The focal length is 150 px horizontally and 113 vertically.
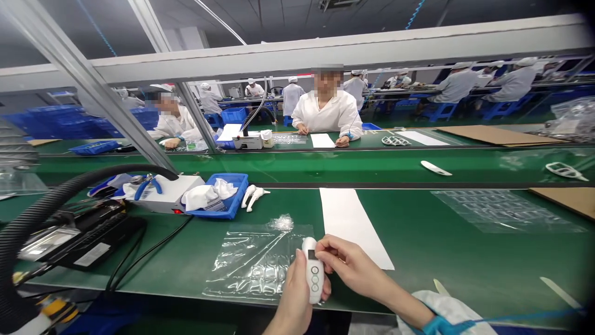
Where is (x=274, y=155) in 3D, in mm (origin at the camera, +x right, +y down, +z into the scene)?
(-153, -106, 953)

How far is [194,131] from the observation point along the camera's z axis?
2.945 ft

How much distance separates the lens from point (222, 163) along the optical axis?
35.45 inches

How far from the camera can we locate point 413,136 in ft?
3.31

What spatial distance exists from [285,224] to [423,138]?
1057 mm

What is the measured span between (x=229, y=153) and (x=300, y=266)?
78.8cm

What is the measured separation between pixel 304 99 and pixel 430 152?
0.84 metres

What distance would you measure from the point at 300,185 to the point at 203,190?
0.33 meters

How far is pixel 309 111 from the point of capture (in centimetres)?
102.1

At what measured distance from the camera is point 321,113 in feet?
3.33

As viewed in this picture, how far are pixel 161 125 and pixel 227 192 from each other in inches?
51.26

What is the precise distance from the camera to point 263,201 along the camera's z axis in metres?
0.49

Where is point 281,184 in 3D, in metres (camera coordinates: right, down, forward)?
(-0.062, 0.088, 0.552)

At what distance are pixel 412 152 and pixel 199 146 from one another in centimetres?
122.6

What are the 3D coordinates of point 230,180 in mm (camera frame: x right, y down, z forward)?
(-259, 65, 535)

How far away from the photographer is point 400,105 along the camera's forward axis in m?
4.62

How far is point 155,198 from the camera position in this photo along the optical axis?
1.180 ft

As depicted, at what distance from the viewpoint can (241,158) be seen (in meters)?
0.88
